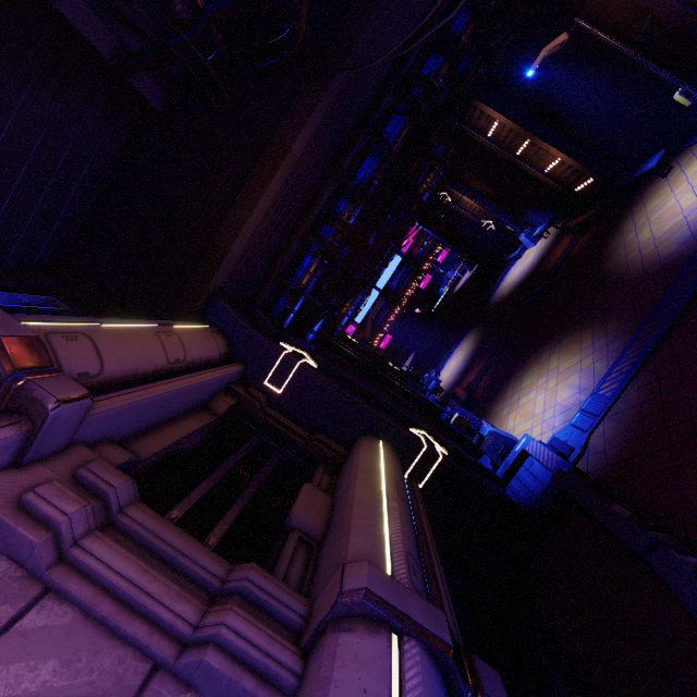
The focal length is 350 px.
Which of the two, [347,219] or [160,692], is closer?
[160,692]

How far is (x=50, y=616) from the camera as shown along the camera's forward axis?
2.51 meters

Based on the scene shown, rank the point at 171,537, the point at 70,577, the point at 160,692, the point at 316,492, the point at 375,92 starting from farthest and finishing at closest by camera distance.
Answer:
the point at 375,92, the point at 316,492, the point at 171,537, the point at 70,577, the point at 160,692

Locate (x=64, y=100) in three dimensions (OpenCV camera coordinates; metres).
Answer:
(-5.14, -4.49, 6.31)

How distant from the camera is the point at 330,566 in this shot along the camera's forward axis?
382 centimetres

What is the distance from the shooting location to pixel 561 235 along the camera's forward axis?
62.7ft

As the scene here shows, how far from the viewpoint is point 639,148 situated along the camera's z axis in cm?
1397

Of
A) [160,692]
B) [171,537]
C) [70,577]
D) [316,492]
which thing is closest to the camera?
[160,692]

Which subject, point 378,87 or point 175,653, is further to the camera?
point 378,87

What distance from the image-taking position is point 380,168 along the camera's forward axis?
36.5 feet

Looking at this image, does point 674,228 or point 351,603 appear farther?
point 674,228

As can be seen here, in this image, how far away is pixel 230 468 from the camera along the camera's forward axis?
5.64m

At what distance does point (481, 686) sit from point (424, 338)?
41.2 meters

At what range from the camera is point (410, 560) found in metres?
3.96

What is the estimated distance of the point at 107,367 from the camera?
435 centimetres

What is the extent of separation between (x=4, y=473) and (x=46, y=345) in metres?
1.32

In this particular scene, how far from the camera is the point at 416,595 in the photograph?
10.6ft

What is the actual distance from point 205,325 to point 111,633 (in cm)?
604

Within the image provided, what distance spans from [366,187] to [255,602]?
10587 millimetres

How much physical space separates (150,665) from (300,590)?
179cm

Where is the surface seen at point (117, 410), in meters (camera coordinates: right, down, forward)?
(-2.67, 0.71, 4.02)

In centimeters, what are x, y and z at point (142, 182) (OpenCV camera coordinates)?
(-466, -375, 787)

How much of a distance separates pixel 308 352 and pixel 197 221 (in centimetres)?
433
